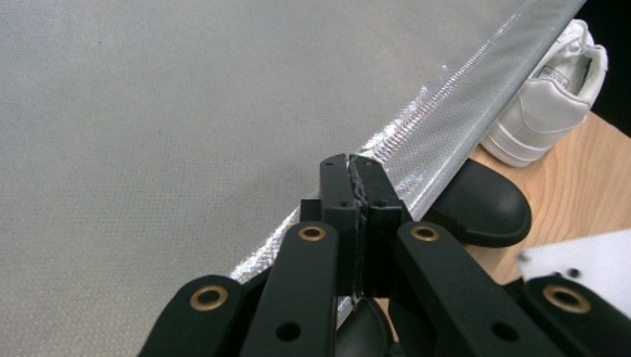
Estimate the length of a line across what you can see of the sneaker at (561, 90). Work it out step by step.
Real size ~ 16.3 cm
Opposite edges: (506, 163), (597, 45)
Size in the image = sqrt((597 - 506)**2 + (163 - 45)**2) = 149 px
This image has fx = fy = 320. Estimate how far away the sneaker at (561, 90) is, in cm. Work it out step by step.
Depth = focal length * real size / size in the image = 320 * 16.3 / 149 = 35.0 cm
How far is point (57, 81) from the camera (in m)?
0.13
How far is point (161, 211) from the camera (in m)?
0.12
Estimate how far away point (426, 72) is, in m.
0.16
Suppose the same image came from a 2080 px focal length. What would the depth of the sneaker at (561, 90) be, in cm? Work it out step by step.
Depth = focal length * real size / size in the image = 2080 * 16.3 / 149 = 227.5 cm
